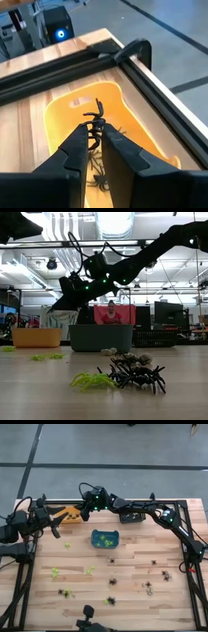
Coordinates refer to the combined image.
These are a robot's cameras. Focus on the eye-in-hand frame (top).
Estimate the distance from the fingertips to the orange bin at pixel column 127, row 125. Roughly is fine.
~6 in
